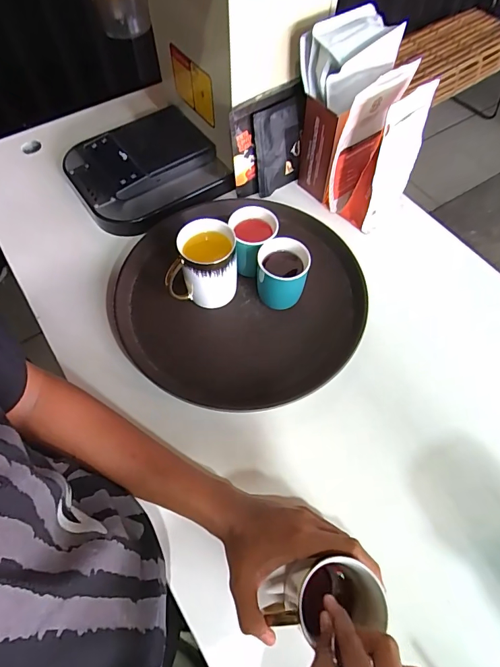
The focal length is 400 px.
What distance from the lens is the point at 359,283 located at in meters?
0.576

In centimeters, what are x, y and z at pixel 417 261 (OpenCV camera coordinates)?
(26.8, -11.6, 63.8)

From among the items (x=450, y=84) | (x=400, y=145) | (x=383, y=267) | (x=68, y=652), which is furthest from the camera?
(x=450, y=84)

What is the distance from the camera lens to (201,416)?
0.478 m

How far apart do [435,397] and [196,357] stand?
30.9cm

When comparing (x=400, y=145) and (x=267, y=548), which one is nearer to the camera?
(x=267, y=548)

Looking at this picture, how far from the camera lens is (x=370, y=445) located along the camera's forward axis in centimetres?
47.6

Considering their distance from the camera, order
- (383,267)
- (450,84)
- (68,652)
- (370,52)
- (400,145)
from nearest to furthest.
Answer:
(68,652)
(370,52)
(400,145)
(383,267)
(450,84)

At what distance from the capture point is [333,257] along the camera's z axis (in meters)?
0.601

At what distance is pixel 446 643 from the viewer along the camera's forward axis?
385 mm

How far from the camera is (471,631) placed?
39.0cm

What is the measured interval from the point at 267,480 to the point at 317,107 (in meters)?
0.497

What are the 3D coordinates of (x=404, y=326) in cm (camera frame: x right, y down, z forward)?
(21.6, -1.0, 55.6)

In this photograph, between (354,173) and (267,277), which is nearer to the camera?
(267,277)

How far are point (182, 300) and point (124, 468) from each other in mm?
243

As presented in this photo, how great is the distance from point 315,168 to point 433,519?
0.509 m

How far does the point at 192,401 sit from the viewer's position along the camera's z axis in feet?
1.578

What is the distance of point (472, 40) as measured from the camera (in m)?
1.878

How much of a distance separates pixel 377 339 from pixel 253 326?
0.542ft

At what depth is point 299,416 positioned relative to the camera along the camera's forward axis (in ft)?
1.571

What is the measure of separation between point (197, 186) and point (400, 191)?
1.068ft

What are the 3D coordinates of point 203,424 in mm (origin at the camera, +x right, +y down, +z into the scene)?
(-56, 108, 476)
